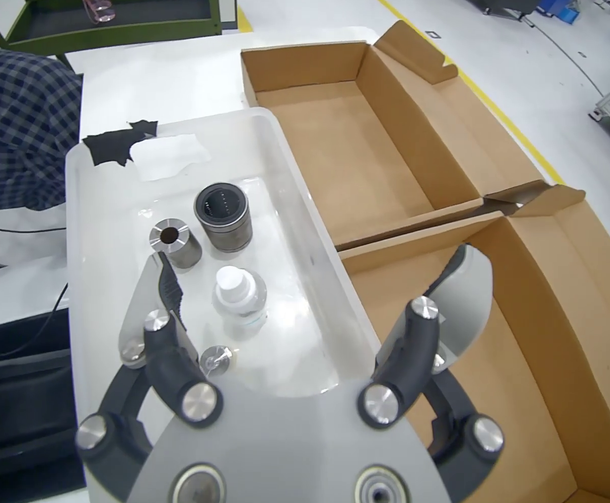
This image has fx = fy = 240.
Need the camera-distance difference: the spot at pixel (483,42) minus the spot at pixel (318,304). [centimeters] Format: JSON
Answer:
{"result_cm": 177.4}
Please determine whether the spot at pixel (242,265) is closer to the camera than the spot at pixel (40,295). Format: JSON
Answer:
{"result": true}
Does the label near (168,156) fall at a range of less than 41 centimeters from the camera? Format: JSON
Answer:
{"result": true}
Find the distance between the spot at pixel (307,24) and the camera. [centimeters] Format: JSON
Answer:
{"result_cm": 160.9}
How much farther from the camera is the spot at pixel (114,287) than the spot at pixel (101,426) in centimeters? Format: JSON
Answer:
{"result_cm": 18.9}
